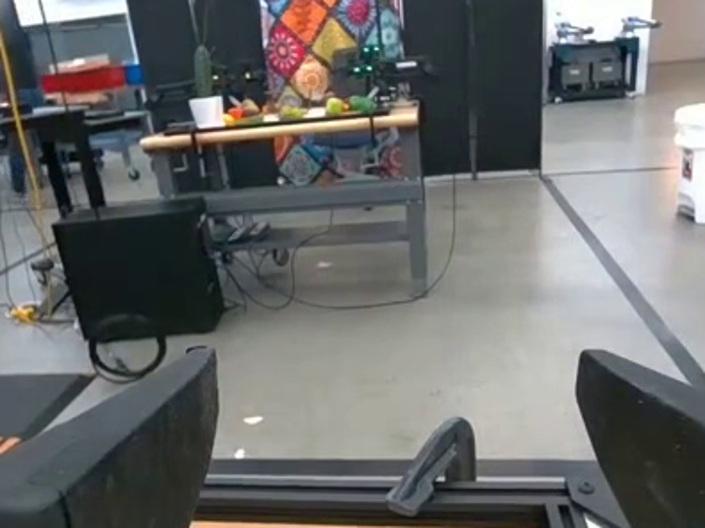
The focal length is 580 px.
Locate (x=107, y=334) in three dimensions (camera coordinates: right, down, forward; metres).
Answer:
(-1.037, 0.299, 2.425)

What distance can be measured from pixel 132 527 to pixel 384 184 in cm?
250.0

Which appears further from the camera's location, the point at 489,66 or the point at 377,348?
the point at 489,66

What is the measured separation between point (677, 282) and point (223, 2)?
3.154 metres

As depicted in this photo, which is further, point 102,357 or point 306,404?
point 102,357

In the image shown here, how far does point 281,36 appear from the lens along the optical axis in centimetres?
318.4

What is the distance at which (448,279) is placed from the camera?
9.585 feet

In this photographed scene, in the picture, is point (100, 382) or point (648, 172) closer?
point (100, 382)

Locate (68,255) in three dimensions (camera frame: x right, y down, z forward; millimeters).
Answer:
(-1211, -34, 2442)

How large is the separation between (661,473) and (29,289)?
153.45 inches

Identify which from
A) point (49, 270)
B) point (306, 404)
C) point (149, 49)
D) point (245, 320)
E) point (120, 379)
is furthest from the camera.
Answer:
point (149, 49)

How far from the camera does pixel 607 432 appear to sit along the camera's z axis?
9.6cm

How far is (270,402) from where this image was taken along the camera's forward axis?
2.056 m

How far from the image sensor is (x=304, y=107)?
2691mm

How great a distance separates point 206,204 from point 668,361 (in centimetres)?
193.5

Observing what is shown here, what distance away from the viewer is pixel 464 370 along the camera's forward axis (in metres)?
2.122

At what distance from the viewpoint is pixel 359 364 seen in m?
2.231

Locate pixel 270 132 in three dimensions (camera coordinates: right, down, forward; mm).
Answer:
(-351, -560, 2467)

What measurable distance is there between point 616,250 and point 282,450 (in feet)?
7.335

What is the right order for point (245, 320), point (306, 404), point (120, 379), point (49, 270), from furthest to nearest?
point (49, 270) → point (245, 320) → point (120, 379) → point (306, 404)

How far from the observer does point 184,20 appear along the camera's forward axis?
3911 millimetres

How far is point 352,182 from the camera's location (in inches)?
102.03

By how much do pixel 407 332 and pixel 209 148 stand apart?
1.181 meters
